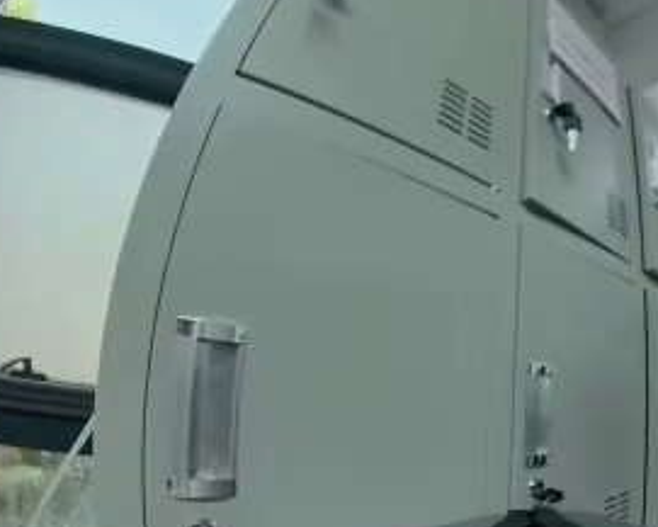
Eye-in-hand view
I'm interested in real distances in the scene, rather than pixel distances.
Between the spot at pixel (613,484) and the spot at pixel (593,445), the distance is 7.8 cm.
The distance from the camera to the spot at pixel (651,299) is 41.8 cm.
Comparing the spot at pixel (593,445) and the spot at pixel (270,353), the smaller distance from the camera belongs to the spot at pixel (270,353).
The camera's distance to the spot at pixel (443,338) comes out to 29.3 cm.
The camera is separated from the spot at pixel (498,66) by 40.2 cm.
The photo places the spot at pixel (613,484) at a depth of 30.8 cm.
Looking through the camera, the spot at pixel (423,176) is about 32.6 cm away.
